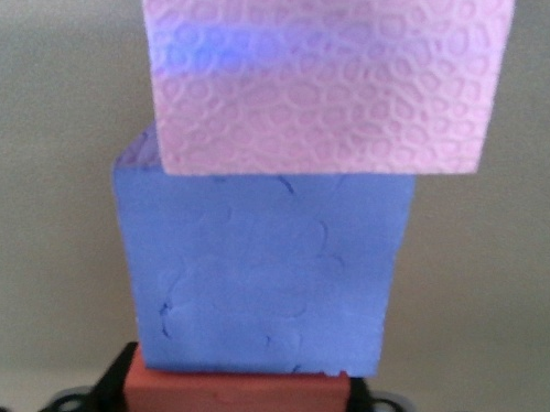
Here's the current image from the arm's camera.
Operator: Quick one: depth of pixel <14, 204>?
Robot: roughly 152 millimeters
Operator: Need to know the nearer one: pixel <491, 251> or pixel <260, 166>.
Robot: pixel <260, 166>
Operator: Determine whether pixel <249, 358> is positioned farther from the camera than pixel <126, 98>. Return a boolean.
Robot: false
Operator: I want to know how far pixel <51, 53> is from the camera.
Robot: roughly 128 millimeters
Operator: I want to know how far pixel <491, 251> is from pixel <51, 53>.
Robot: roughly 164 millimeters
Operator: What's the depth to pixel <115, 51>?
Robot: roughly 128 millimeters
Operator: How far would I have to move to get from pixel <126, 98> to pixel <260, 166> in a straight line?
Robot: roughly 74 millimeters
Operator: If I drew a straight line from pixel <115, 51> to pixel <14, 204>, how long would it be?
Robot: roughly 70 millimeters
